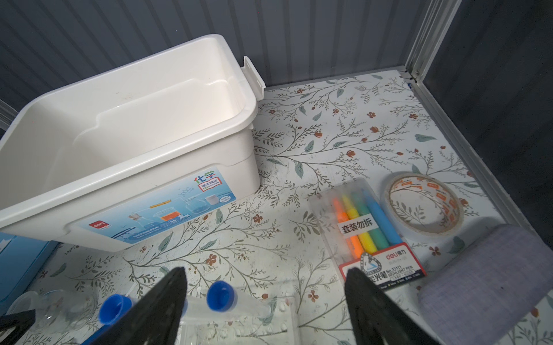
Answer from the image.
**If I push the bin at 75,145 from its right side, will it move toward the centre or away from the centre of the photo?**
away from the centre

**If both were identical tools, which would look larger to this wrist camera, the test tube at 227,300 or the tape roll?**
the test tube

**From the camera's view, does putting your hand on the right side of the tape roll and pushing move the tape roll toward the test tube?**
yes

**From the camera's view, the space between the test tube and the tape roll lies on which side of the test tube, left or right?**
right

